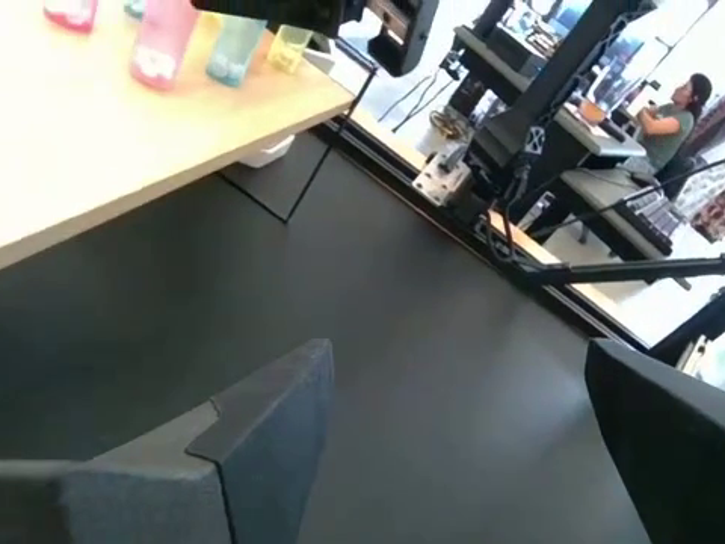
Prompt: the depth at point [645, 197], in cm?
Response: Around 114.3cm.

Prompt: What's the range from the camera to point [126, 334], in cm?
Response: Close to 33.6cm.

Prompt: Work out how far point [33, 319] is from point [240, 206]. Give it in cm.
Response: I get 21.4cm.

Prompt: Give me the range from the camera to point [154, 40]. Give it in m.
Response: Roughly 0.259m from the viewpoint.

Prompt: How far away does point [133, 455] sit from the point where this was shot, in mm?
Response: Approximately 62mm.

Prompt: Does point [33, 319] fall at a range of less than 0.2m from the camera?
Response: nope

